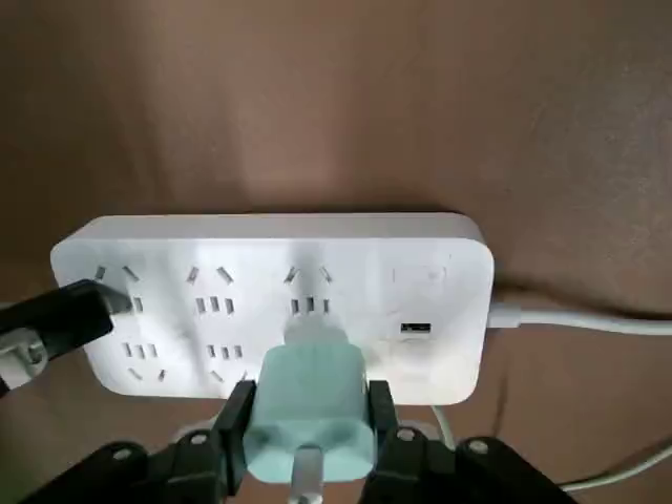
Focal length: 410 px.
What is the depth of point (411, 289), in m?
0.162
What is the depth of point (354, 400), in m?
0.132
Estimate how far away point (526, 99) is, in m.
0.155
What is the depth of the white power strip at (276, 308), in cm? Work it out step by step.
True span ≈ 15.0 cm
Opposite edges: (133, 308), (487, 308)
Span in pixels = 487 − 133 = 354 px
Distance from the camera = focal length × true span / span in pixels = 410 × 15.0 / 354 = 17.4 cm
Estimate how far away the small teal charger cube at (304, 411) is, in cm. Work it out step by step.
True span ≈ 3.7 cm
Opposite edges: (251, 413), (367, 410)
Span in pixels = √((367 − 251)² + (413 − 410)²) = 116 px
Distance from the camera = focal length × true span / span in pixels = 410 × 3.7 / 116 = 13.1 cm
